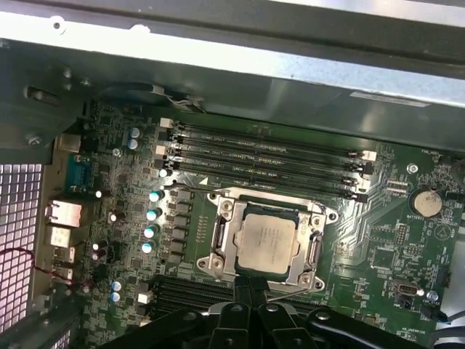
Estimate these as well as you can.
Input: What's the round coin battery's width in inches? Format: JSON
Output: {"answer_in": 0.9}
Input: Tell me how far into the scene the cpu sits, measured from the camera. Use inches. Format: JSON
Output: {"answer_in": 8.7}
